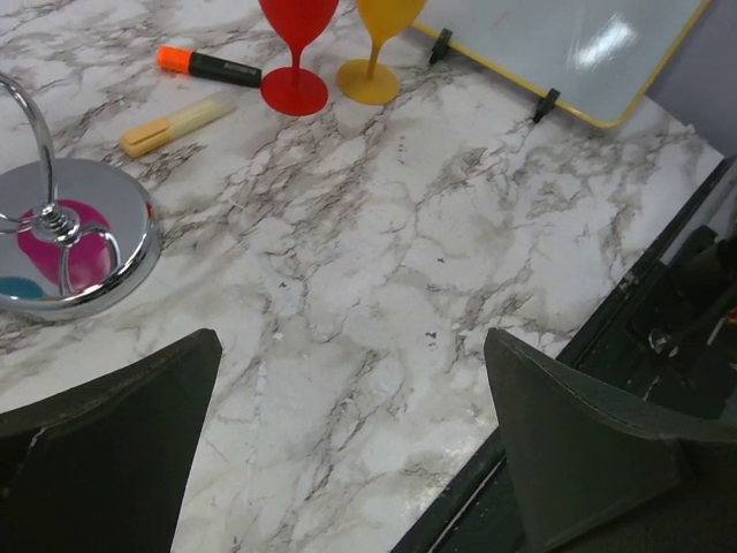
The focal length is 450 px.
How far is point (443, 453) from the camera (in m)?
0.358
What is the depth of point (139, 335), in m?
0.350
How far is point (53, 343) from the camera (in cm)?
33.5
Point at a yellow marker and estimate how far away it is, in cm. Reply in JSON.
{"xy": [139, 141], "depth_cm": 41.4}
